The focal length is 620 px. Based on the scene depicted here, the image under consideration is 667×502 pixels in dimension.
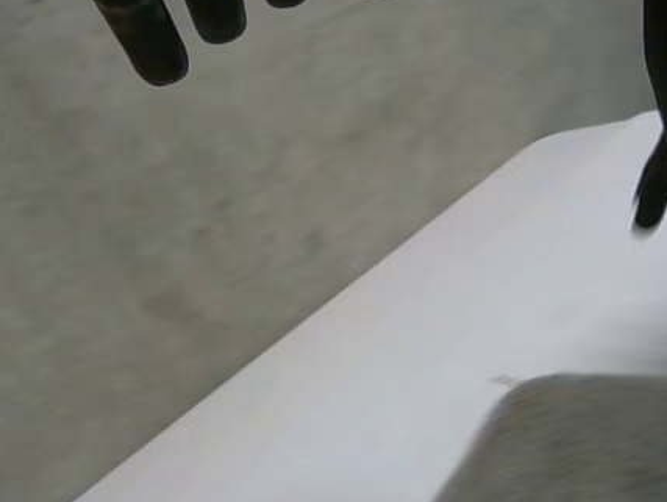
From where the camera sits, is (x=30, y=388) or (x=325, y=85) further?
(x=325, y=85)

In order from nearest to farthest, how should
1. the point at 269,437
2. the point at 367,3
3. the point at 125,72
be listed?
the point at 269,437 → the point at 125,72 → the point at 367,3

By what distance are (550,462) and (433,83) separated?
0.619m

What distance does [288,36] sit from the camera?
732mm

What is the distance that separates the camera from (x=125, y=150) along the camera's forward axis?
25.29 inches

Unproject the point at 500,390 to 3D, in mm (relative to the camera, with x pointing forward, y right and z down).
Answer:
(422, 116, 96)

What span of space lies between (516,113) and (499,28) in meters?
0.134

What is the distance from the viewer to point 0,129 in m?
0.588

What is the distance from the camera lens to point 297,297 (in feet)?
2.437

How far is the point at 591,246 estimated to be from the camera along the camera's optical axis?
53.5 cm

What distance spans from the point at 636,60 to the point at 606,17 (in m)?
0.112

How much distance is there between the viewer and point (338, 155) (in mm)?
768

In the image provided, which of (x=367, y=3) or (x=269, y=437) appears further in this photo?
(x=367, y=3)

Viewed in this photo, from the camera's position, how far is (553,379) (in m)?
0.401

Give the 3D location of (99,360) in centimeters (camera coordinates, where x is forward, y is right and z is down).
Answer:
(63.4, -22.7, 10.6)

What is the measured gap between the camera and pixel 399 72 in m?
0.815

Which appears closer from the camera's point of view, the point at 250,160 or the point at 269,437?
the point at 269,437

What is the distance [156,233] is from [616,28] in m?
0.909

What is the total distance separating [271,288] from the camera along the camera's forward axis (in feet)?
2.379

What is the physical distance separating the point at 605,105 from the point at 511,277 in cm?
65.2

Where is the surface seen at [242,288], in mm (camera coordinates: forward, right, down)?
(709, -100, 41)

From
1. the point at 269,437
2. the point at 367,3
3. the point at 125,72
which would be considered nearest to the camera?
the point at 269,437

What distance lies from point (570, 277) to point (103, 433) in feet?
1.543
